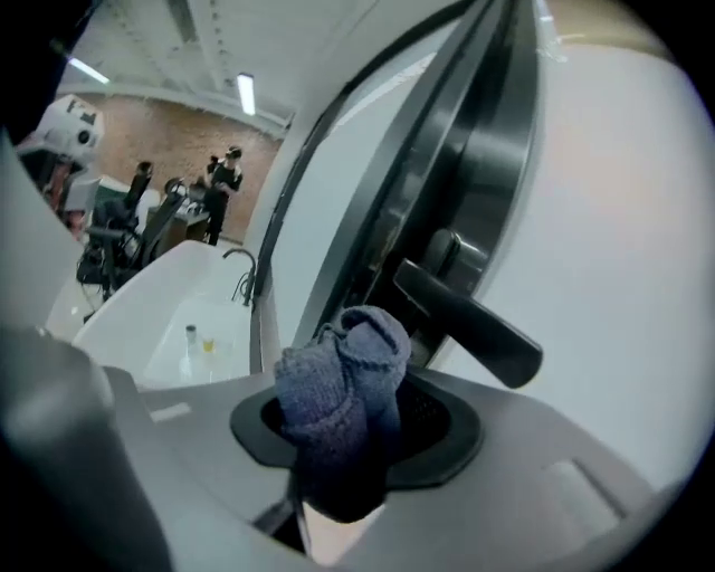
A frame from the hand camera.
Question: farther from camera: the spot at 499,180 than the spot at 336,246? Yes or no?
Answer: No.

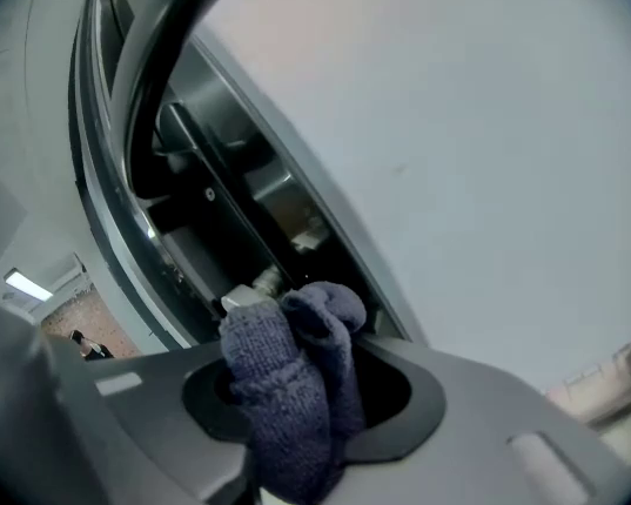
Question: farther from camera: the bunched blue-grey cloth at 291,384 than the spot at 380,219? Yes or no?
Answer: No.

